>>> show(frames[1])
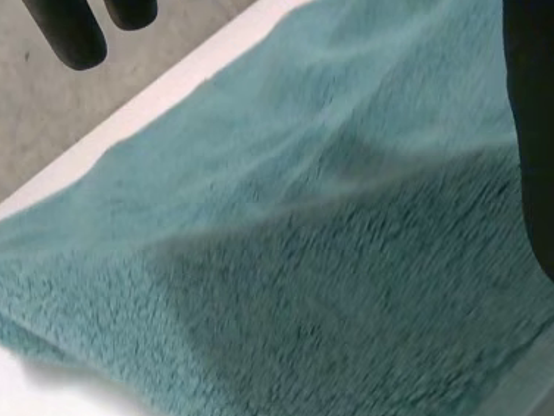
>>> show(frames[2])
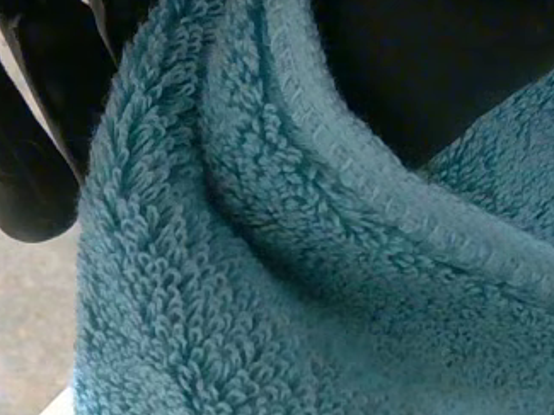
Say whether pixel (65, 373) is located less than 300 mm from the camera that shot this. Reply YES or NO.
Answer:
NO
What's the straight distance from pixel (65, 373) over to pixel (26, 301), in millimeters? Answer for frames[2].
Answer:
Approximately 78 mm
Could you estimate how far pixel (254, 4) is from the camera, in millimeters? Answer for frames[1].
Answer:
Approximately 653 mm
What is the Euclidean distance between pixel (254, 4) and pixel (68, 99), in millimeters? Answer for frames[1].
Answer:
Approximately 232 mm
